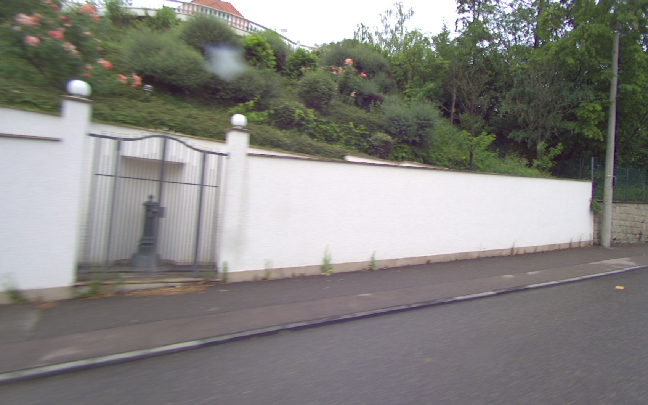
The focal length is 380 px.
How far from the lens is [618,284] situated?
7.07 metres

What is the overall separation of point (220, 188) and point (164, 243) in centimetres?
230

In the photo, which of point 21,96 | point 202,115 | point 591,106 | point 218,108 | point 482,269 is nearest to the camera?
point 21,96

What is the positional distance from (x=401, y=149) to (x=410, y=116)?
1.16 metres

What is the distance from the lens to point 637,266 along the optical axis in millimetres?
9001

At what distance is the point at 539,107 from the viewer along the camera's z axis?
14.2 meters

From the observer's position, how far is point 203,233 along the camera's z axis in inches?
330

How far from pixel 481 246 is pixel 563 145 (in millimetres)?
7306

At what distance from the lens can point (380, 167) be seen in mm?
8616

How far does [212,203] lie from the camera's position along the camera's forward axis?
6.93 meters

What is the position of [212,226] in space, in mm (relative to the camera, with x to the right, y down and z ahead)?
(-2490, 515, 8510)

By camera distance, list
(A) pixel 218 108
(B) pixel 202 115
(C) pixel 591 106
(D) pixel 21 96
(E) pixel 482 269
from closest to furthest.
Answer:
(D) pixel 21 96, (E) pixel 482 269, (B) pixel 202 115, (A) pixel 218 108, (C) pixel 591 106

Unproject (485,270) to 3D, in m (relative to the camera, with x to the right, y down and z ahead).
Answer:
(3.51, 1.42, 8.03)

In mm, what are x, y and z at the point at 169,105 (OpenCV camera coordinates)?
(-3556, -2155, 8802)

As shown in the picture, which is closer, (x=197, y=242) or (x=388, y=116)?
(x=197, y=242)

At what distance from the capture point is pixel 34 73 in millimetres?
8328

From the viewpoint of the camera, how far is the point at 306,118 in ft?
37.2

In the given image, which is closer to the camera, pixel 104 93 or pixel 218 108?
pixel 104 93

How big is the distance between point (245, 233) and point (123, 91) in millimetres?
5522

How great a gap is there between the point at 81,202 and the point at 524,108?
14833 mm

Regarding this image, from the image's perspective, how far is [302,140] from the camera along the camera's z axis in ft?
31.9

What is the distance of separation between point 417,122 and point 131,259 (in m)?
9.88

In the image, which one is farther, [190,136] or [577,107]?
[577,107]
